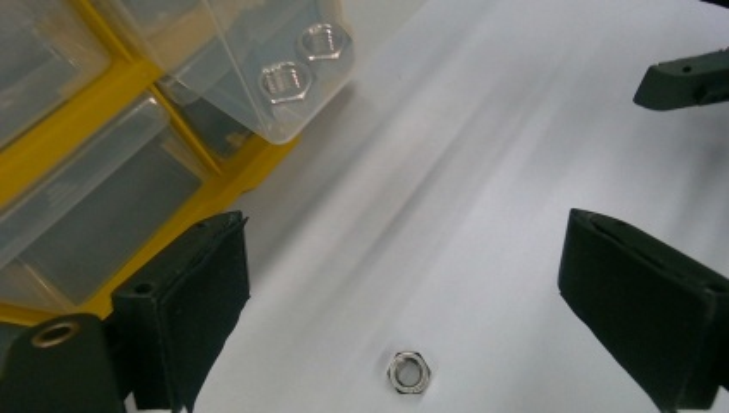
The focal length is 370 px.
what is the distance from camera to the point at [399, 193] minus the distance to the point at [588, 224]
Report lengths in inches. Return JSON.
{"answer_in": 6.9}

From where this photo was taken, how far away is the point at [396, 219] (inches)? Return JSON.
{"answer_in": 9.8}

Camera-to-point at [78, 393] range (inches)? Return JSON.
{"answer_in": 1.9}

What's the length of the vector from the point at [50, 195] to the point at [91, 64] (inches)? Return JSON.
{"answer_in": 2.3}

